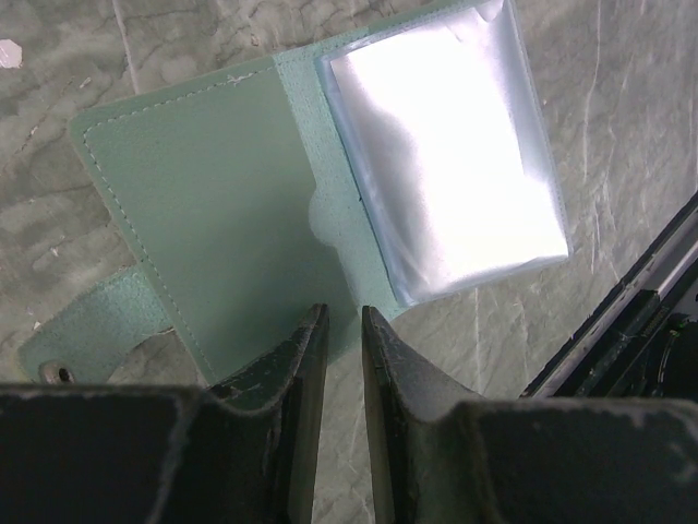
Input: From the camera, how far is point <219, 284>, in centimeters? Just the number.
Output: 13.3
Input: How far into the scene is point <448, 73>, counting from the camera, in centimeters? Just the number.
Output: 14.2
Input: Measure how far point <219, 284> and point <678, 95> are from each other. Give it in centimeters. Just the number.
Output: 31.8
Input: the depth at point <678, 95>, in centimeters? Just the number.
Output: 27.8
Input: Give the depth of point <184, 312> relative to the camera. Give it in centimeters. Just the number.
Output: 12.9
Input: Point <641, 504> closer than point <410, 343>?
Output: Yes
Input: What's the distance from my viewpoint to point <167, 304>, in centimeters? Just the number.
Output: 12.6
